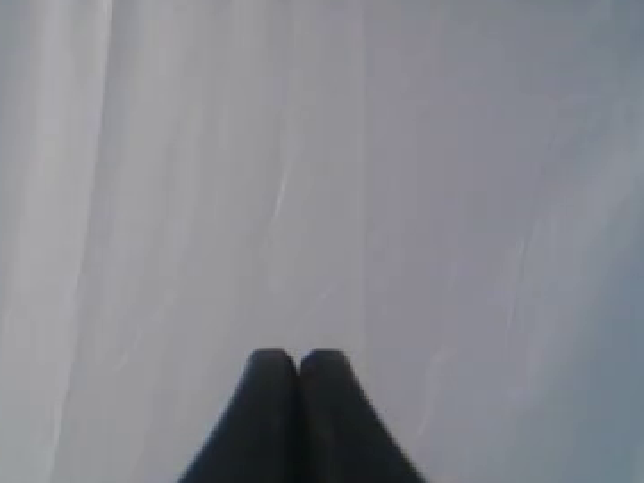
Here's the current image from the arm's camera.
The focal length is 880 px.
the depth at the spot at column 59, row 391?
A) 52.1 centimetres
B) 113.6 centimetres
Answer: A) 52.1 centimetres
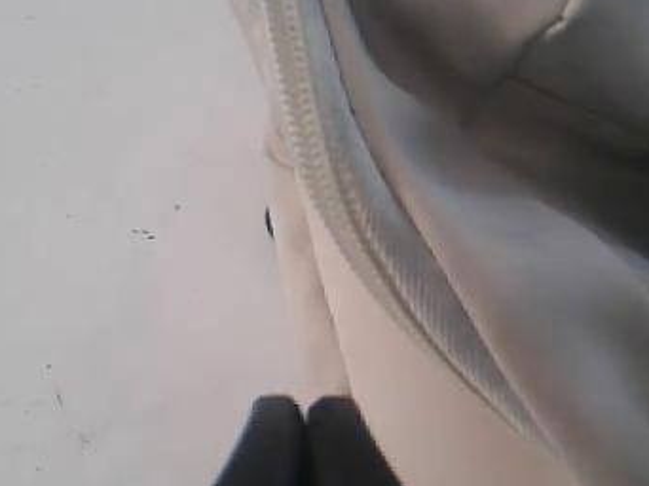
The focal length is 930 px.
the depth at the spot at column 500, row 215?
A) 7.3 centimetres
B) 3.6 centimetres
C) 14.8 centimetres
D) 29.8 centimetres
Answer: C) 14.8 centimetres
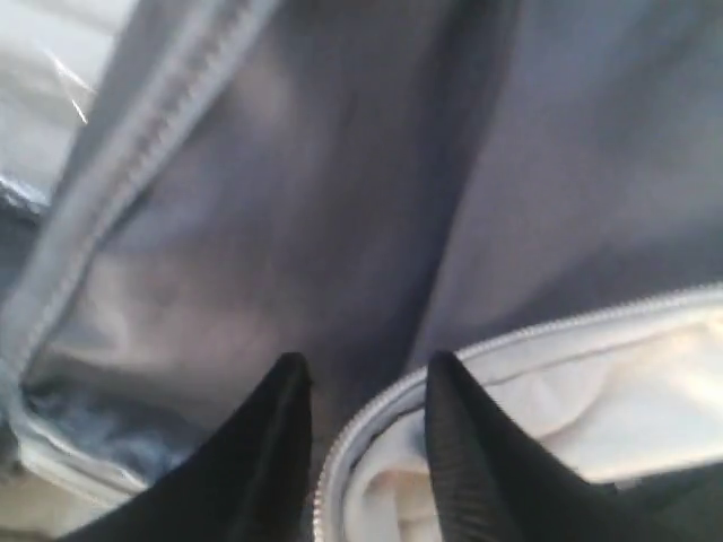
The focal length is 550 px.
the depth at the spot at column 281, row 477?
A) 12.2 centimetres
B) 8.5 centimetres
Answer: B) 8.5 centimetres
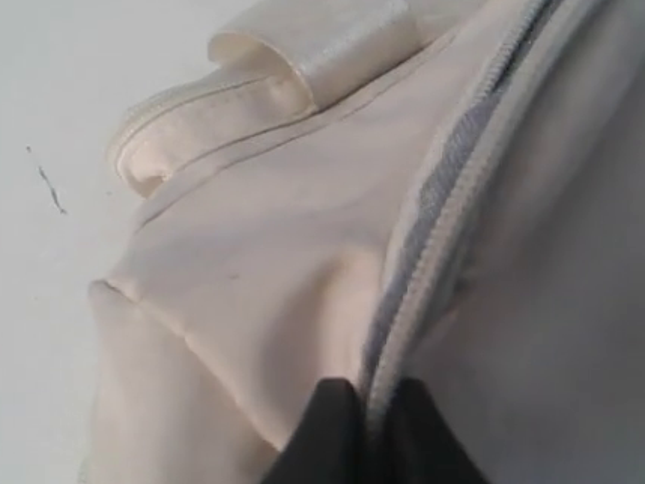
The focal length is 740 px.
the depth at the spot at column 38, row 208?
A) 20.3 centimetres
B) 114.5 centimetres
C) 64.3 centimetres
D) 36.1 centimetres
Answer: D) 36.1 centimetres
